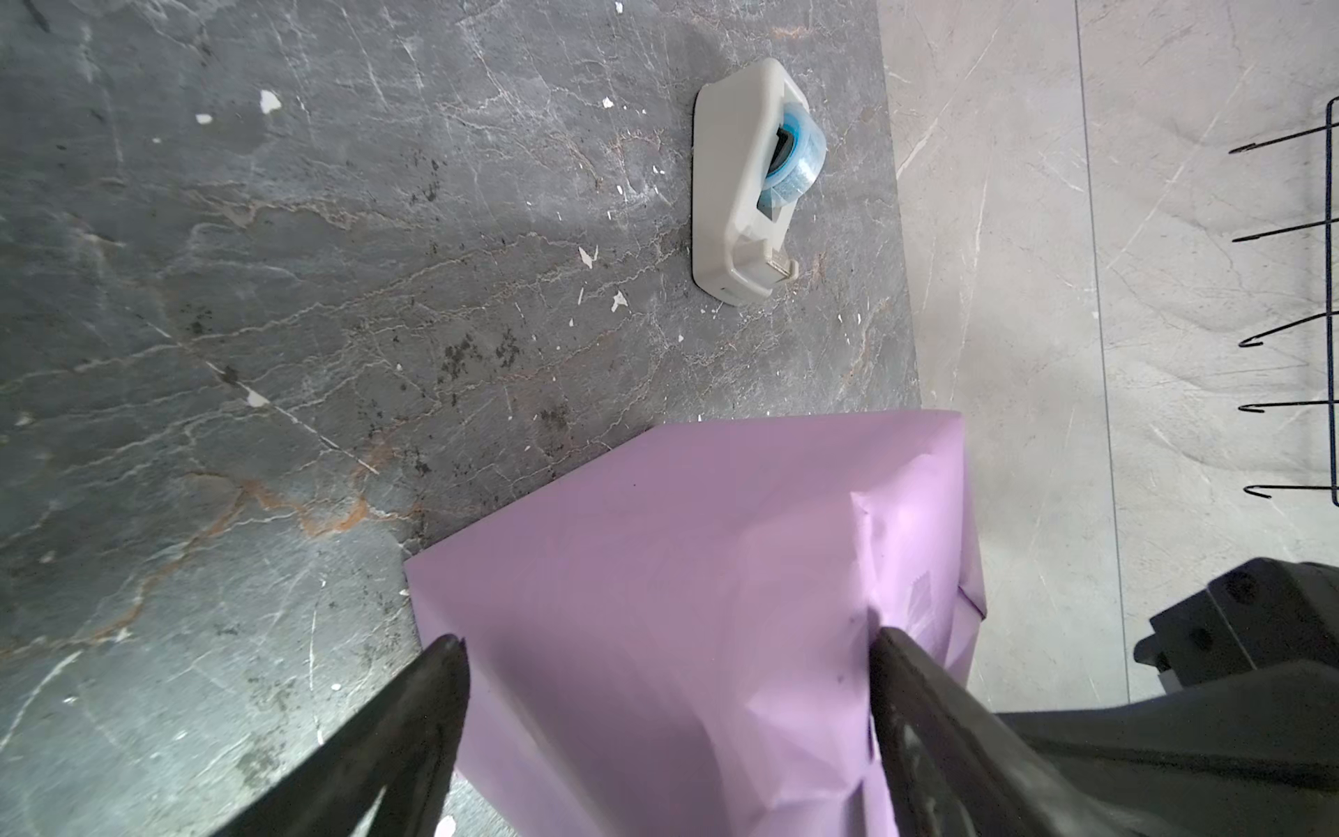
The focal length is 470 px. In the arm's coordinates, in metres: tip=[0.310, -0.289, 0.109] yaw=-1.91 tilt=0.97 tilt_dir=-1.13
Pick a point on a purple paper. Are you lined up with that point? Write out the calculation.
Purple paper: at (667, 605)
Going straight down, the gripper lands at: (664, 666)
Offset right in the picture ≈ -0.008 m
Offset up in the picture ≈ 0.014 m
Picture right, in the arm's axes = (cos(yaw), sin(yaw)) = (cos(-1.91), sin(-1.91)) = (-0.333, -0.943)
Picture up, in the arm's axes = (-sin(yaw), cos(yaw)) = (0.943, -0.333)
Move = offset right × picture right + offset up × picture up = -0.008 × (-0.333, -0.943) + 0.014 × (0.943, -0.333) = (0.016, 0.003) m
New position = tip + move = (0.310, -0.289) + (0.016, 0.003) = (0.326, -0.286) m
Distance to move = √(0.016² + 0.003²) = 0.016 m
Lined up (within 0.02 m)? 0.016 < 0.02, so yes
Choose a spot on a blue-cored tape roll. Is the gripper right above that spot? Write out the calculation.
Blue-cored tape roll: at (802, 144)
Going straight down, the gripper lands at: (664, 666)
Offset right in the picture ≈ 0.140 m
Offset up in the picture ≈ 0.198 m
Picture right, in the arm's axes = (cos(yaw), sin(yaw)) = (cos(-1.91), sin(-1.91)) = (-0.333, -0.943)
Picture up, in the arm's axes = (-sin(yaw), cos(yaw)) = (0.943, -0.333)
Move = offset right × picture right + offset up × picture up = 0.140 × (-0.333, -0.943) + 0.198 × (0.943, -0.333) = (0.140, -0.198) m
New position = tip + move = (0.310, -0.289) + (0.140, -0.198) = (0.450, -0.487) m
Distance to move = √(0.140² + (-0.198)²) = 0.242 m
Lined up (within 0.02 m)? 0.242 ≥ 0.02, so no
